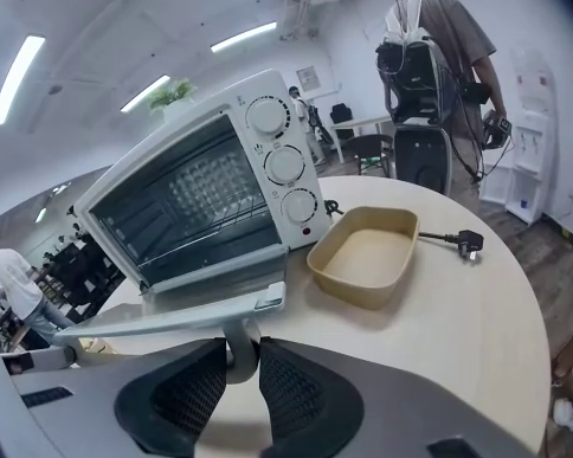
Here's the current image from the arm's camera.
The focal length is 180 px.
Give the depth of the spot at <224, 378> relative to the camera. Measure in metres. 0.084
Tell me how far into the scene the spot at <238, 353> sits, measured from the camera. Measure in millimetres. 91
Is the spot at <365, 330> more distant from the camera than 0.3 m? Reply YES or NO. NO.
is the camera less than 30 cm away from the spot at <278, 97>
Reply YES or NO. YES.
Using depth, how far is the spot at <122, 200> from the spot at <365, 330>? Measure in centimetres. 49.9
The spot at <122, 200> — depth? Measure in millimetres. 297
